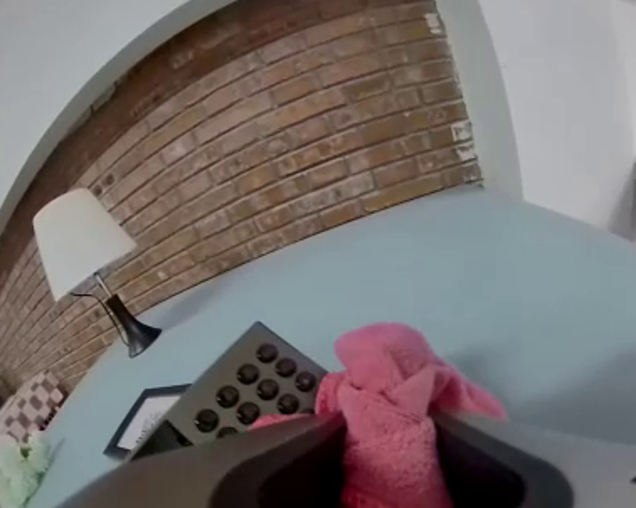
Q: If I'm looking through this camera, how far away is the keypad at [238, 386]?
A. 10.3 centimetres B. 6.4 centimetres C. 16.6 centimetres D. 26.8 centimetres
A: A.
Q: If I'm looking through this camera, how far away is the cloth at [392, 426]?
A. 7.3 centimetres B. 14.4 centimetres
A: A.
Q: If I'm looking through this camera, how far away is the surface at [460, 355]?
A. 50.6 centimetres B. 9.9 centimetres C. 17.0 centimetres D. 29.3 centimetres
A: C.
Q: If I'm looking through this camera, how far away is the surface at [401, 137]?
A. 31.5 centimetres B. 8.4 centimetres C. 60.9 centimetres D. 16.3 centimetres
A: C.
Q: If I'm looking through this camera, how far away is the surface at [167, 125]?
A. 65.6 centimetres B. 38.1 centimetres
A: A.
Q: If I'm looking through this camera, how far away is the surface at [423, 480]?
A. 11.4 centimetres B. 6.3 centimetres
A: B.
